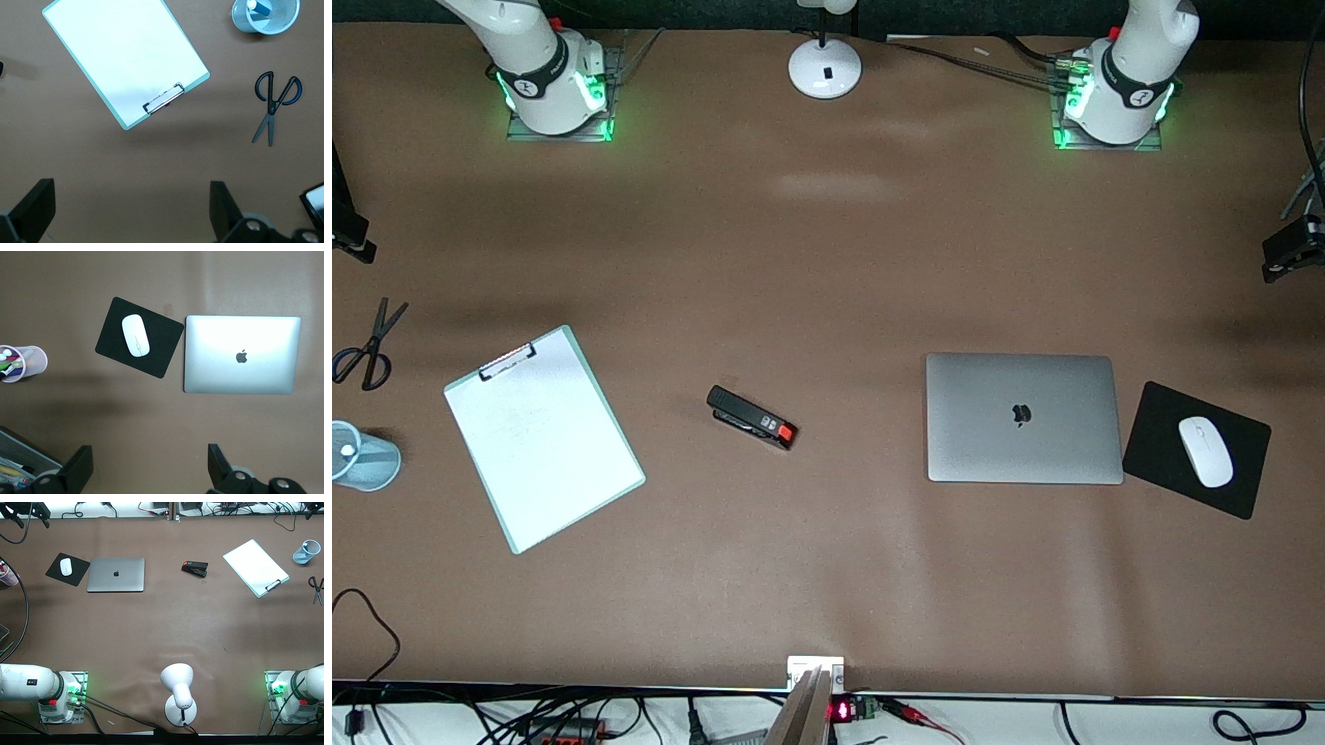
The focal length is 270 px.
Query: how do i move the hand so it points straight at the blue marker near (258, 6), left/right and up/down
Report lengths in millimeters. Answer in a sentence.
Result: In the plane at right angles to the fingers, the tool must move to align with the blue marker near (258, 6) by 201 mm to the right and 172 mm up.
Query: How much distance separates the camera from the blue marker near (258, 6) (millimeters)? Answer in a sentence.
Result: The z-distance from the camera to the blue marker near (258, 6) is 462 mm.
